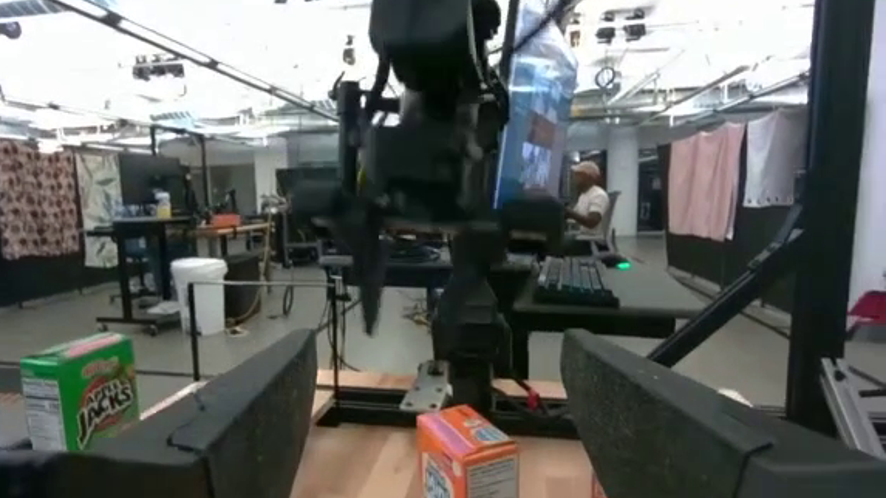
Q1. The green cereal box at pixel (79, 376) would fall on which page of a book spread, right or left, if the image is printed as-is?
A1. left

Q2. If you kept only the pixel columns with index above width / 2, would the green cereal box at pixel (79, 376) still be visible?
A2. no

